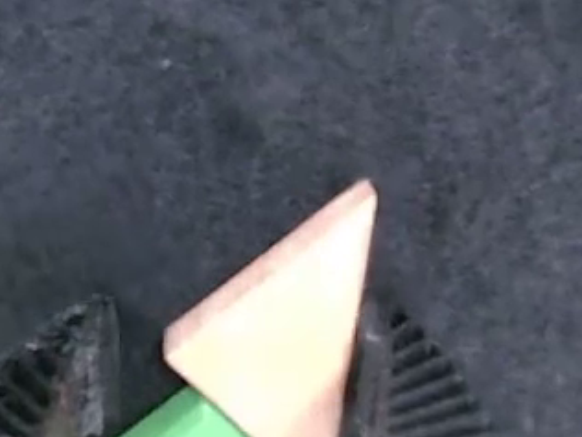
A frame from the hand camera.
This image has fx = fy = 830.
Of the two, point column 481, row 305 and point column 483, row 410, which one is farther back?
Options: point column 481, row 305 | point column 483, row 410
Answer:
point column 481, row 305
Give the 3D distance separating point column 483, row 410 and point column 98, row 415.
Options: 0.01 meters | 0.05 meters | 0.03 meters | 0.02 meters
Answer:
0.05 meters
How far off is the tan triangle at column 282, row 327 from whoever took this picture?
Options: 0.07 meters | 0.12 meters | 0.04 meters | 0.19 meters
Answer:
0.12 meters
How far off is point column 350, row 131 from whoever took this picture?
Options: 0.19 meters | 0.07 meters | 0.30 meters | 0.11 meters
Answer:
0.11 meters
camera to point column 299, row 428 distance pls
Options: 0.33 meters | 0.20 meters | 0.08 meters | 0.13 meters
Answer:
0.13 meters
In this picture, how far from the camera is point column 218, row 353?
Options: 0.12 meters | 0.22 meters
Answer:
0.12 meters
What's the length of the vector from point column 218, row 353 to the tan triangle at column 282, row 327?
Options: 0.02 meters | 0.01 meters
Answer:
0.01 meters
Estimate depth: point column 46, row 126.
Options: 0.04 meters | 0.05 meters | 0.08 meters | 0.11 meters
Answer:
0.11 meters
